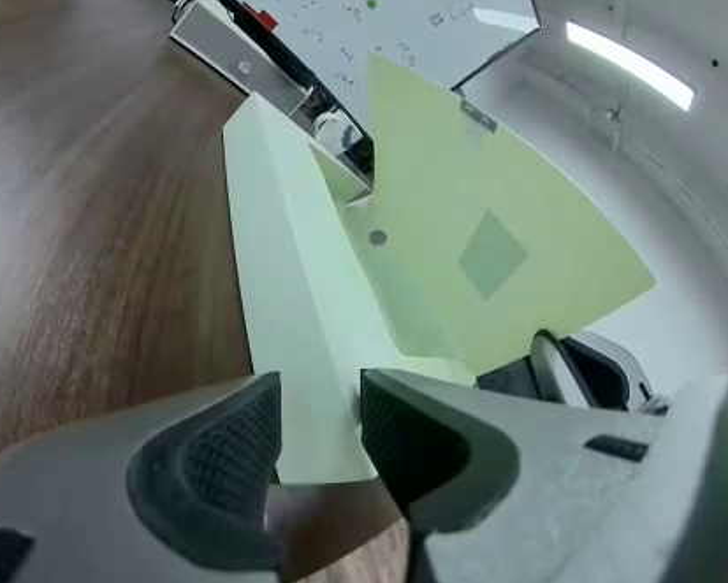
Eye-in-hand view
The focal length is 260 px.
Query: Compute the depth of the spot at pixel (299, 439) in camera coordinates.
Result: approx. 4.6 in
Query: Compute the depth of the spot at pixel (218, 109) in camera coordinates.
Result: approx. 9.1 in
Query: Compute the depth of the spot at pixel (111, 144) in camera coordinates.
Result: approx. 4.0 in
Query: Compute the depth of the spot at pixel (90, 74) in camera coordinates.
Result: approx. 3.6 in
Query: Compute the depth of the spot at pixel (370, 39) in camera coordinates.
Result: approx. 24.7 in
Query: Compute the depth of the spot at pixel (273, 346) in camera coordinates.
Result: approx. 5.1 in
